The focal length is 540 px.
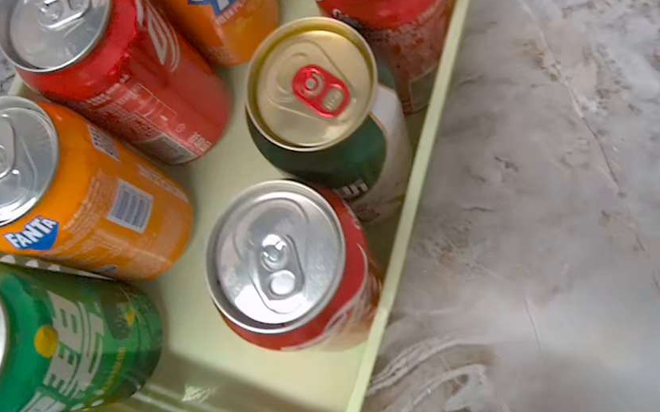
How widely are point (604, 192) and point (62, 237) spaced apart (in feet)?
0.907

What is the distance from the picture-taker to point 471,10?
0.337 meters

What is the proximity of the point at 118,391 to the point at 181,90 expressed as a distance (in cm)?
15.3

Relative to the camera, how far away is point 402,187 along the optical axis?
0.861ft

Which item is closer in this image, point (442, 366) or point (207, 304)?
point (442, 366)

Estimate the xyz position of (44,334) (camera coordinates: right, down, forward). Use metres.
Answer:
(-0.115, 0.050, 0.237)

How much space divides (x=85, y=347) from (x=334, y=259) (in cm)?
13.3

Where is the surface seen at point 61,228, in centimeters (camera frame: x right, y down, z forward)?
(-11.2, 1.0, 24.5)

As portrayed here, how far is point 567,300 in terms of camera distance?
28.4 centimetres

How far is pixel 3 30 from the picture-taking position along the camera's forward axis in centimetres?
25.9

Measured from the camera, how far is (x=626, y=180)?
11.47 inches

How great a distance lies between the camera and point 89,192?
0.248 meters

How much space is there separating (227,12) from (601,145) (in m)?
0.224

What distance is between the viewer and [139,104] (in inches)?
10.93

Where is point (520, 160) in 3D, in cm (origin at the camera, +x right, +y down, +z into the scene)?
(11.4, -2.5, 30.8)

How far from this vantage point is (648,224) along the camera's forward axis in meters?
0.283

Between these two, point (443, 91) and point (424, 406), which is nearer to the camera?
point (443, 91)

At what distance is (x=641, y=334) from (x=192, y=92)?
0.896 feet

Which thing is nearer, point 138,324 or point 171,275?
point 138,324

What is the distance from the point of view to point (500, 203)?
305 mm

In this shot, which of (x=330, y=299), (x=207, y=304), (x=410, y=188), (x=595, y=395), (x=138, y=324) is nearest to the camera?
(x=330, y=299)

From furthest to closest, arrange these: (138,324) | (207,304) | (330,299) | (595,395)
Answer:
(207,304) > (138,324) > (595,395) > (330,299)

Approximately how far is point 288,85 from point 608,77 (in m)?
0.203
